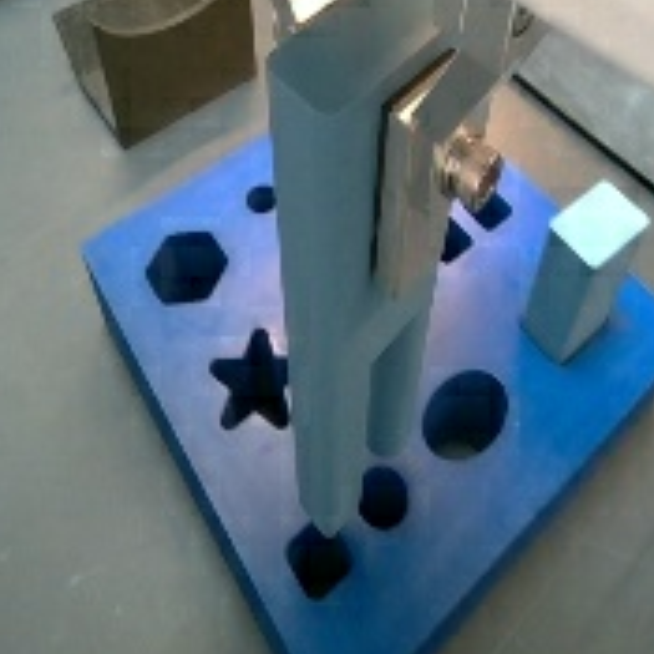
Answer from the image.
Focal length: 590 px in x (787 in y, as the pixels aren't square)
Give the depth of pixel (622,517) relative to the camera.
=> Close to 296 millimeters.
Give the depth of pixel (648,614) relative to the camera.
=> Close to 272 millimeters.
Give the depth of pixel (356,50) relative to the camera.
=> Close to 129 millimeters.
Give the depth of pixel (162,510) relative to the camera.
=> Close to 298 millimeters.
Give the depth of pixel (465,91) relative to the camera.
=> Close to 127 millimeters.
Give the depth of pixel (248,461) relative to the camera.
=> Close to 255 millimeters.
